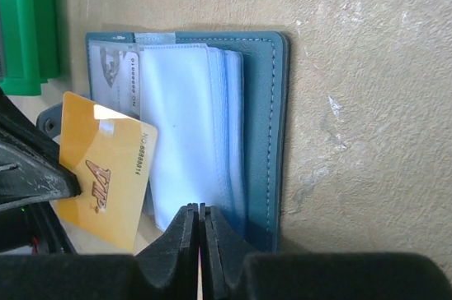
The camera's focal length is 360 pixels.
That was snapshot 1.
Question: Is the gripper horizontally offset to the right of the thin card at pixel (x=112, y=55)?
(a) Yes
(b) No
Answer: (a) Yes

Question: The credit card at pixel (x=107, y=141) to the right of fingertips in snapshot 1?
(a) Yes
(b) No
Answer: (b) No

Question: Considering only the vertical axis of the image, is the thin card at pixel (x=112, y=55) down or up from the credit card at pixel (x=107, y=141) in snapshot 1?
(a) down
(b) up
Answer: (b) up

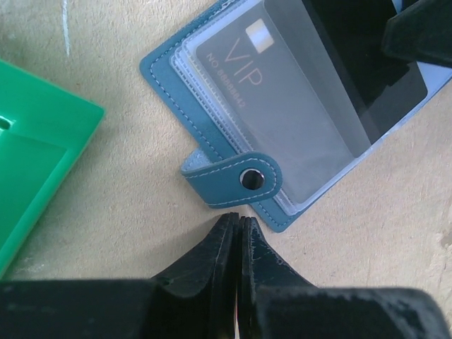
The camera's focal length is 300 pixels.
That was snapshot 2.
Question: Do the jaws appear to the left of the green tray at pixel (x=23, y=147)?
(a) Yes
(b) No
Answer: (b) No

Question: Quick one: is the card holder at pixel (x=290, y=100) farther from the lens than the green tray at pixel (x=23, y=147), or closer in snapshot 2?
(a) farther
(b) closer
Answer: (a) farther

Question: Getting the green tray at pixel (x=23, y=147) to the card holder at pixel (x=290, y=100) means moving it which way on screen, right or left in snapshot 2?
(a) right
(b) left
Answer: (a) right

